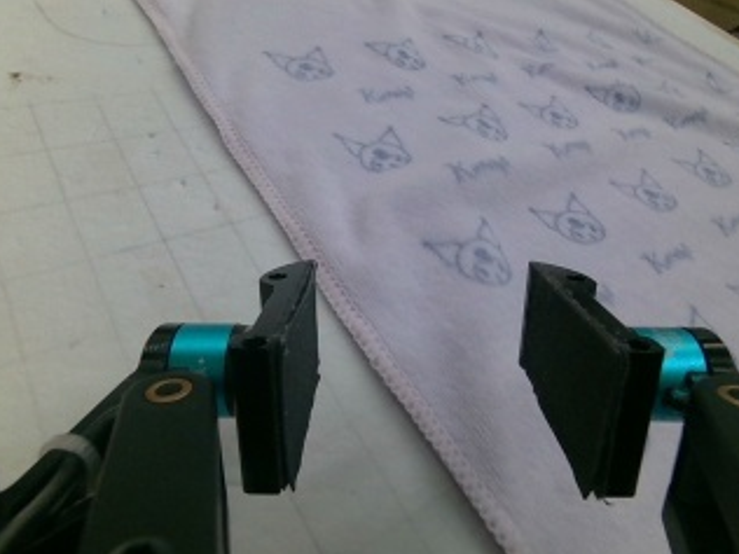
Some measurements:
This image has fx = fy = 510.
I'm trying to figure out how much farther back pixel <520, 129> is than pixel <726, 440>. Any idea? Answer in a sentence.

The additional distance from the camera to pixel <520, 129>, beyond pixel <726, 440>, is 175 mm.

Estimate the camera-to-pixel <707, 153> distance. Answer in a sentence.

The z-distance from the camera to pixel <707, 153> is 267 mm.

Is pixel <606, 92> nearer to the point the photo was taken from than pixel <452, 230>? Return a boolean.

false

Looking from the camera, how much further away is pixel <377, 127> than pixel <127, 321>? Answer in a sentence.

Compared with pixel <127, 321>, pixel <377, 127> is farther from the lens by 80 mm.

